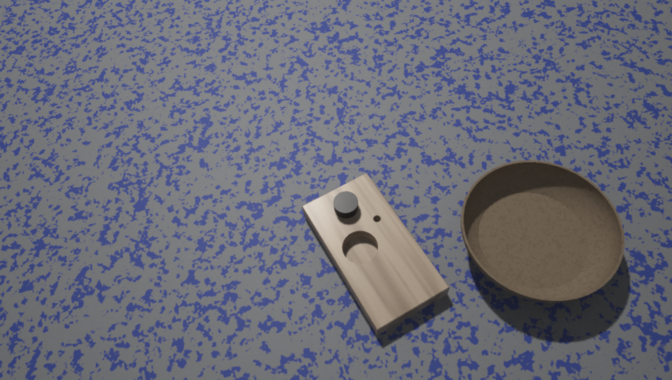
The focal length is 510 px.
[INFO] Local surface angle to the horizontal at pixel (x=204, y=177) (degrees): 0
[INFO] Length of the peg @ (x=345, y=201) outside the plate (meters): 0.007
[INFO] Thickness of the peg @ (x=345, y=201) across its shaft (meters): 0.015
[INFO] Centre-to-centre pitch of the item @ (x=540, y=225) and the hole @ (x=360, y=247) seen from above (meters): 0.103
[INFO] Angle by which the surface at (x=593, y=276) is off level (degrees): 46
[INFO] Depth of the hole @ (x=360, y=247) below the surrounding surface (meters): 0.008
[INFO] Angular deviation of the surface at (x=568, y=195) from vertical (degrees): 47
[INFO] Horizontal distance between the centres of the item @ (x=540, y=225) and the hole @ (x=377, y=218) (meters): 0.093
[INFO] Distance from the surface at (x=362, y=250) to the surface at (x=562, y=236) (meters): 0.119
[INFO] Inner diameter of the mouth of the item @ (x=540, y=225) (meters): 0.086
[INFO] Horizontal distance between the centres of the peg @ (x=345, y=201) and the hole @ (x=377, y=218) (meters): 0.021
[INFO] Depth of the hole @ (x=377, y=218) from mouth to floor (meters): 0.006
